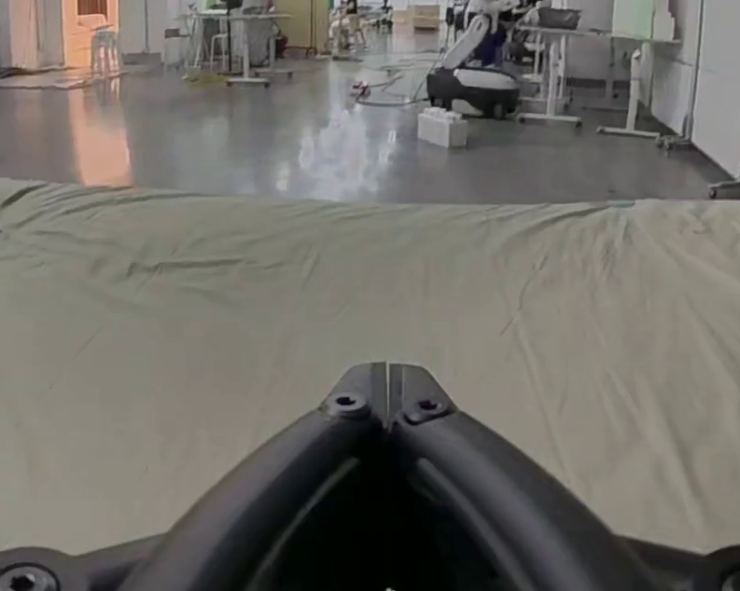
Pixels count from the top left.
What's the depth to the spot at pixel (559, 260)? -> 0.75 m.
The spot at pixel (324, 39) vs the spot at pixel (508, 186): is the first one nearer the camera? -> No.
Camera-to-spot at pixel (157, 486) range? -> 0.40 m.
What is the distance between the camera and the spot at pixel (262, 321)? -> 0.62 m.
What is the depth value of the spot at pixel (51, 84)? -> 5.21 m.
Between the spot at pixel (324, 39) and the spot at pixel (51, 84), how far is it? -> 3.47 m.
